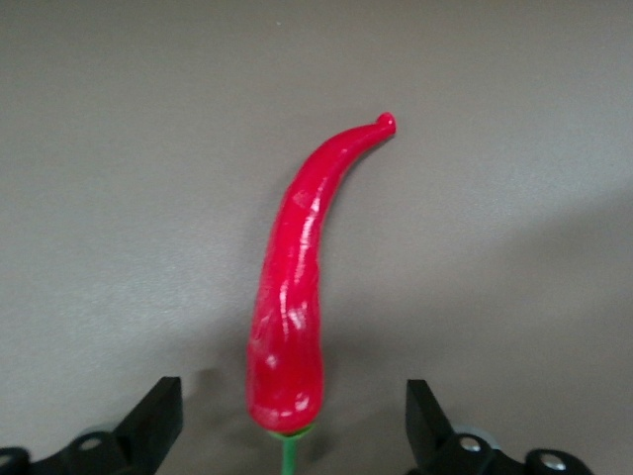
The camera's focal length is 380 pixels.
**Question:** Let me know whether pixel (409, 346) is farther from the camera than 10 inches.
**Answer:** No

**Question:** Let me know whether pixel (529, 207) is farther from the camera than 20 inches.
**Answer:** No

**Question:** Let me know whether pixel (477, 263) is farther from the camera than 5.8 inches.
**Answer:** Yes

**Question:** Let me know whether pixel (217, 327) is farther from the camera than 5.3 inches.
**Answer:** Yes

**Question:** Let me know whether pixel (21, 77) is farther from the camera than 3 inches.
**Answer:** Yes

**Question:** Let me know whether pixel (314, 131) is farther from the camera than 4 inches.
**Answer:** Yes

